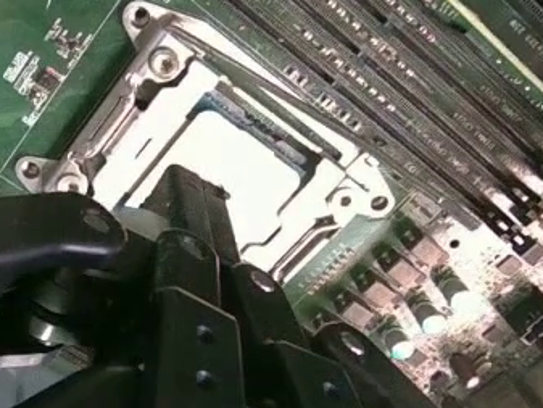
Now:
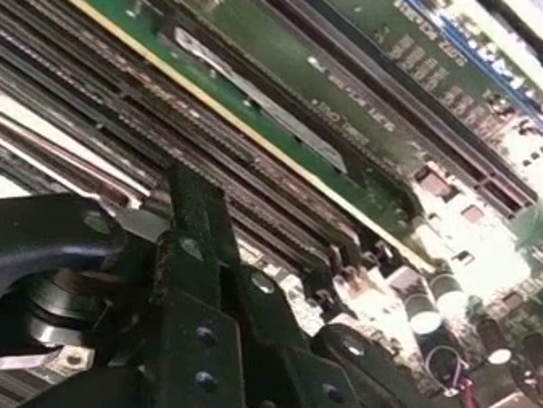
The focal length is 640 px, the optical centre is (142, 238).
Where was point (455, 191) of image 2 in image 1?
out of view
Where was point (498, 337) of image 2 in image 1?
out of view
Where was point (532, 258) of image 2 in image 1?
out of view
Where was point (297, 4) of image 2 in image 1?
out of view
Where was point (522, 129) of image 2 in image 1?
out of view
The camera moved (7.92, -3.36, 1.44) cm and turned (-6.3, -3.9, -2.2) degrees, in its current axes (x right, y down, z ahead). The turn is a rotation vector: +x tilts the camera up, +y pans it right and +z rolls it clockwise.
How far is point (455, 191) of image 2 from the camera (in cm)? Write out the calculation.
Same point in image 1: out of view, so can't triangulate
Depth ≈ 16.5 cm
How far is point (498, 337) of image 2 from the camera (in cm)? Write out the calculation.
Same point in image 1: out of view, so can't triangulate
Depth ≈ 18.4 cm
